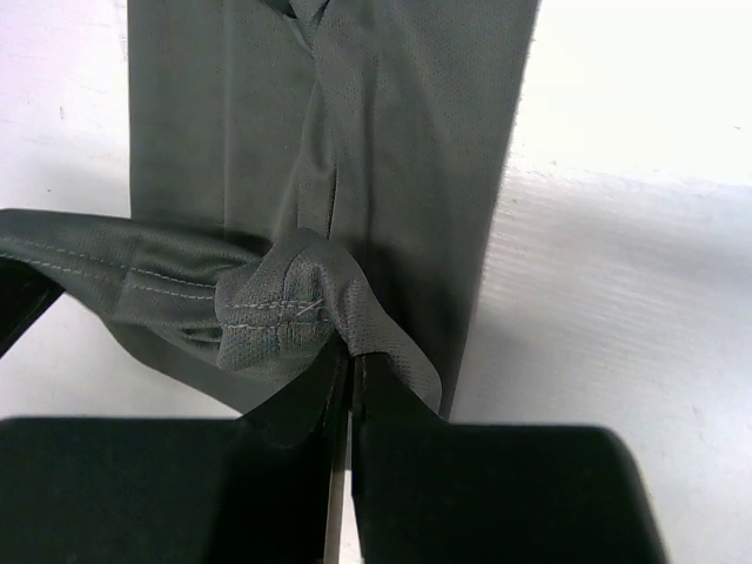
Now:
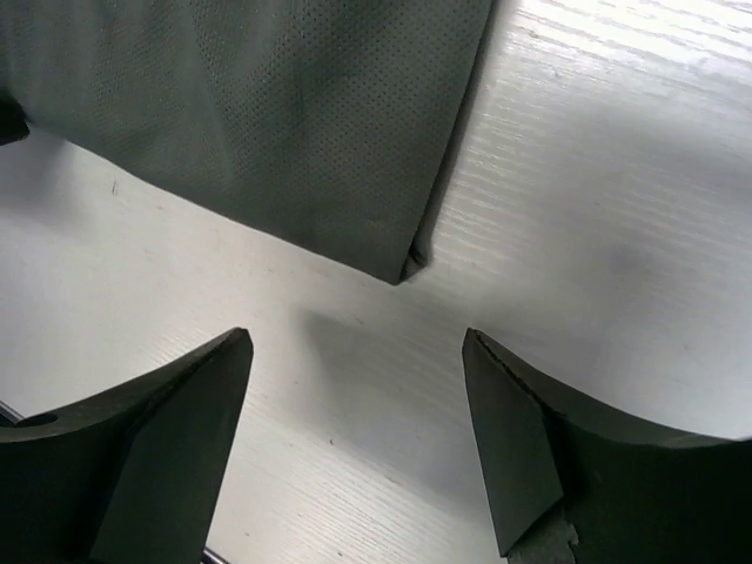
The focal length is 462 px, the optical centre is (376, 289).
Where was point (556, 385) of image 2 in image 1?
on the gripper
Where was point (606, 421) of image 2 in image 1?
on the gripper
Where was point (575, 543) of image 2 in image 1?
on the gripper
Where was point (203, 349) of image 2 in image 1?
on the gripper
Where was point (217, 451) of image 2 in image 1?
on the gripper
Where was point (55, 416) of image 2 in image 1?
on the gripper
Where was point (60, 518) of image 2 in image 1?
on the gripper
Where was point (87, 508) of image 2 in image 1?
on the gripper
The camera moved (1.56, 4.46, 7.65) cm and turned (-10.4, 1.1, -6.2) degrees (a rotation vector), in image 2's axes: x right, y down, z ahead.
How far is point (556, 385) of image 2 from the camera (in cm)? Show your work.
Match in image 1: it moves with the camera, so can't triangulate
Depth ≈ 9.7 cm
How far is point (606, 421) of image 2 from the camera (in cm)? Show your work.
Match in image 1: it moves with the camera, so can't triangulate
Depth ≈ 7.6 cm
